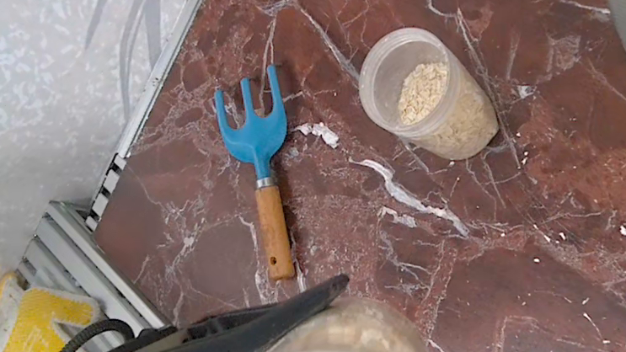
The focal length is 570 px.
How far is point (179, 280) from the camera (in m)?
0.58
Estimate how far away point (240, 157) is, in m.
0.55
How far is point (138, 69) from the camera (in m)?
0.71
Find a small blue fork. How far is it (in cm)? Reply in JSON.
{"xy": [257, 139], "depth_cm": 53.9}
